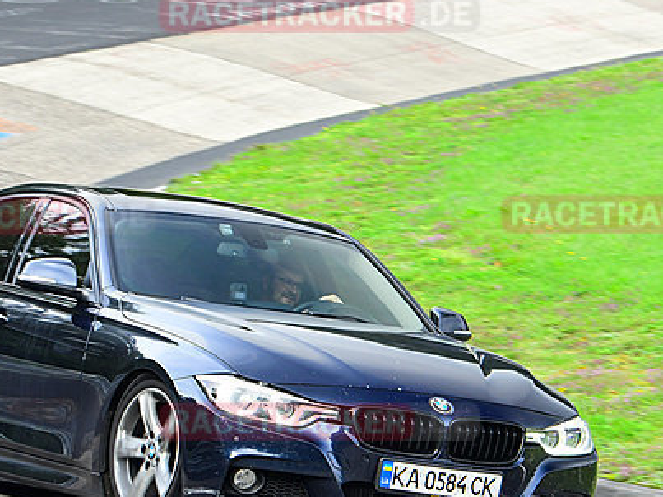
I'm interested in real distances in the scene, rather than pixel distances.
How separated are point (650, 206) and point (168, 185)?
4.86 metres

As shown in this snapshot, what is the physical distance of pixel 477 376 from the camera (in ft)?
51.1

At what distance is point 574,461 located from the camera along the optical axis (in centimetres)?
1545

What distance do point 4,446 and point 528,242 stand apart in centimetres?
1348

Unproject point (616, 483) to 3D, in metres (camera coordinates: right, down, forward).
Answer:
(1.52, 1.25, 19.30)

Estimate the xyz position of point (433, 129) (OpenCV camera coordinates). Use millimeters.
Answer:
(1076, -1259, 38193)

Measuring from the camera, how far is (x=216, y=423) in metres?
14.4

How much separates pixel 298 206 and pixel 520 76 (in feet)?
37.9

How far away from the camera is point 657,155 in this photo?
34.4m

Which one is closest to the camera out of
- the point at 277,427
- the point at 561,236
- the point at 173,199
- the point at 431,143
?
the point at 277,427

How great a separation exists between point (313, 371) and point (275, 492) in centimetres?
58

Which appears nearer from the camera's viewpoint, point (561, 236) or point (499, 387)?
point (499, 387)

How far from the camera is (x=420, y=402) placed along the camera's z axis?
48.1 ft

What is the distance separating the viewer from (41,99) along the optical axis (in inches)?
1524

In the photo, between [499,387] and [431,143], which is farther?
[431,143]

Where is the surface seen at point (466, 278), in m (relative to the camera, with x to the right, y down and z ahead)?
(1.04, 0.23, 27.89)

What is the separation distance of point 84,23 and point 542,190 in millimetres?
13748

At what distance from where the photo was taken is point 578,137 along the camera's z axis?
36321 millimetres

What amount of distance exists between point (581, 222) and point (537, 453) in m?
15.8

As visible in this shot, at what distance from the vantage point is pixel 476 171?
3444 cm

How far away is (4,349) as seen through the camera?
1685cm

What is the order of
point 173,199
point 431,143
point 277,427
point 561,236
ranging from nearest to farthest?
point 277,427
point 173,199
point 561,236
point 431,143

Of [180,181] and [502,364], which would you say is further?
[180,181]
